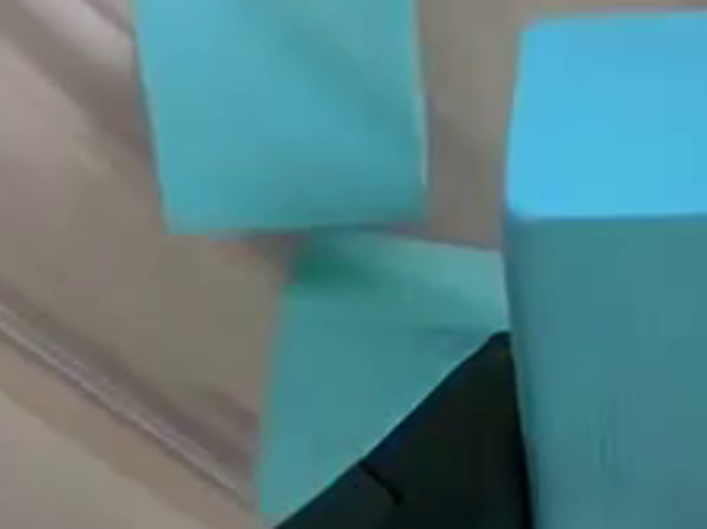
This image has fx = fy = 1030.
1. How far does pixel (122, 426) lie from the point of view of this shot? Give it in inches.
It's about 7.2 inches away.
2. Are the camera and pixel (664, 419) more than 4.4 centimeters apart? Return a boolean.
True
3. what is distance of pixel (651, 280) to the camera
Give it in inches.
2.7 inches or so.
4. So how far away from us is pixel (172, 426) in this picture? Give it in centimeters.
It's 18.2 centimeters away.
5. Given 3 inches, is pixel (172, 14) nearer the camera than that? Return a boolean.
False
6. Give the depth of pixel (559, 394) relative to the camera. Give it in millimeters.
Looks like 76 millimeters.
